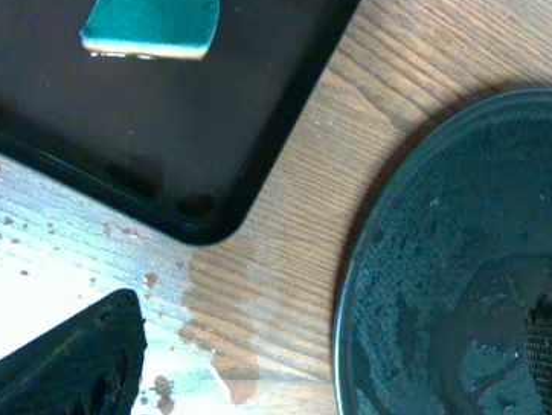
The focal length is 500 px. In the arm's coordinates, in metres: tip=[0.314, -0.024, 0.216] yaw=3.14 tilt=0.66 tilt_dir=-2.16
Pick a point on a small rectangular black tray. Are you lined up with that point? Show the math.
Small rectangular black tray: at (157, 133)
Where the gripper would land, going straight down: (189, 224)
Offset right in the picture ~ -0.020 m
Offset up in the picture ~ 0.054 m
Picture right, in the arm's axes = (cos(yaw), sin(yaw)) = (cos(3.14), sin(3.14)) = (-1.000, 0.002)
Picture up, in the arm's axes = (-sin(yaw), cos(yaw)) = (-0.002, -1.000)
Move = offset right * picture right + offset up * picture up = -0.020 * (-1.000, 0.002) + 0.054 * (-0.002, -1.000) = (0.020, -0.054) m
New position = tip + move = (0.314, -0.024) + (0.020, -0.054) = (0.334, -0.078) m
Distance to move = sqrt(0.020**2 + (-0.054)**2) = 0.058 m
Lined up (within 0.02 m)? 0.058 >= 0.02, so no
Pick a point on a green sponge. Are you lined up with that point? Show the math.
Green sponge: at (154, 17)
Where the gripper would land, going straight down: (189, 224)
Offset right in the picture ~ -0.025 m
Offset up in the picture ~ 0.115 m
Picture right, in the arm's axes = (cos(yaw), sin(yaw)) = (cos(3.14), sin(3.14)) = (-1.000, 0.002)
Picture up, in the arm's axes = (-sin(yaw), cos(yaw)) = (-0.002, -1.000)
Move = offset right * picture right + offset up * picture up = -0.025 * (-1.000, 0.002) + 0.115 * (-0.002, -1.000) = (0.025, -0.115) m
New position = tip + move = (0.314, -0.024) + (0.025, -0.115) = (0.339, -0.139) m
Distance to move = sqrt(0.025**2 + (-0.115)**2) = 0.118 m
Lined up (within 0.02 m)? 0.118 >= 0.02, so no
